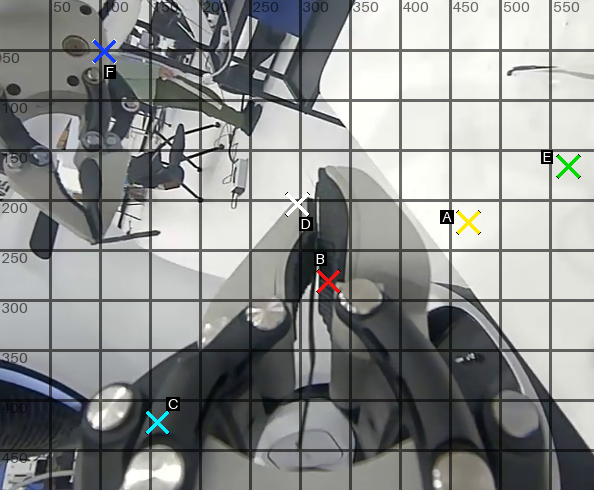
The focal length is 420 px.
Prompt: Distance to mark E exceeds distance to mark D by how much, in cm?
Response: 23.5 centimeters

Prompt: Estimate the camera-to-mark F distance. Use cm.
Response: 20.0 centimeters

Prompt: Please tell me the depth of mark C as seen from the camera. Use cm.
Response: 6.9 centimeters

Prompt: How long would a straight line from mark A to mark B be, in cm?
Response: 37.2 centimeters

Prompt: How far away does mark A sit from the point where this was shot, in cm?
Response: 44.0 centimeters

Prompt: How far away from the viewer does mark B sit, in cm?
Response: 11.6 centimeters

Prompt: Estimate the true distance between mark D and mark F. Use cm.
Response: 15.2 centimeters

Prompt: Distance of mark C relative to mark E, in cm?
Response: 40.0 centimeters

